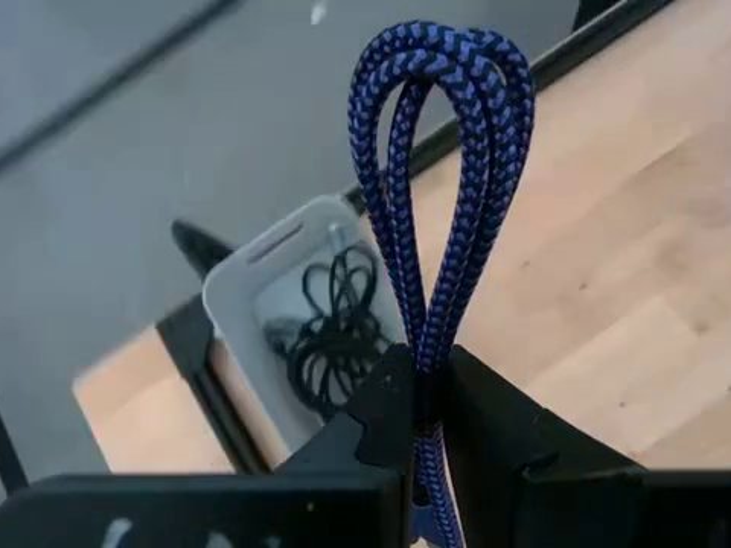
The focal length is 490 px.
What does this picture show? A black gripper holds a looped blue-purple braided cord above a wooden table, with a pale container holding a dark coiled cord below.
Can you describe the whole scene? A bundled blue and dark braided cord is held between the black jaws of a gripper in the foreground. Below it is a light wooden tabletop with a pale plastic container that has a dark coiled cord inside. A grey floor is visible beyond the table's edge, and the background is slightly blurry.
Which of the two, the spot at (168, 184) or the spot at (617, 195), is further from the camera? In this photo, of the spot at (168, 184) and the spot at (617, 195), the more distant one is the spot at (168, 184).
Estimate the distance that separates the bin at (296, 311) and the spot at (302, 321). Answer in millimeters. The real-world distance between the bin at (296, 311) and the spot at (302, 321) is approximately 12 mm.
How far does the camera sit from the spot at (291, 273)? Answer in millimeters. Measured from the camera, the spot at (291, 273) is 469 mm away.
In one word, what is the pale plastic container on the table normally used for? Storage
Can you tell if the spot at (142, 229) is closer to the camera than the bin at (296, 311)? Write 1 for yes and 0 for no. 0
